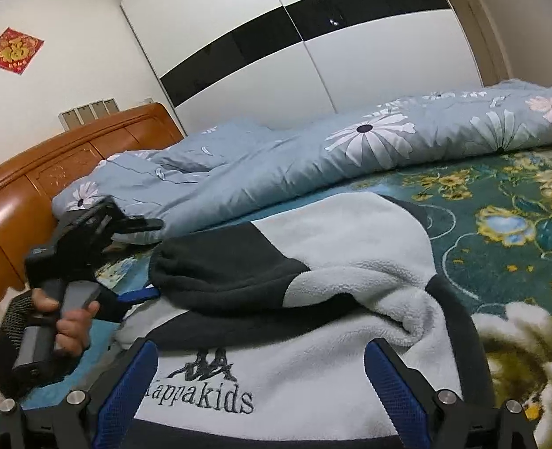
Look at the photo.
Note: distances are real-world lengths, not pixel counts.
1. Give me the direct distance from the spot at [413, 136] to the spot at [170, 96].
1957 mm
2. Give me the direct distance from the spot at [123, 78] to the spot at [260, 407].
2072 mm
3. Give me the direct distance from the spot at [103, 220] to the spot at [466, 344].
327 mm
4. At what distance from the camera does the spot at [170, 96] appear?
1839 mm
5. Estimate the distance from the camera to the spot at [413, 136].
422 mm
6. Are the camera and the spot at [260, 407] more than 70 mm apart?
yes
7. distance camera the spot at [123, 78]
1494 mm
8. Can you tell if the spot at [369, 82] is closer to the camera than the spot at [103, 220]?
no
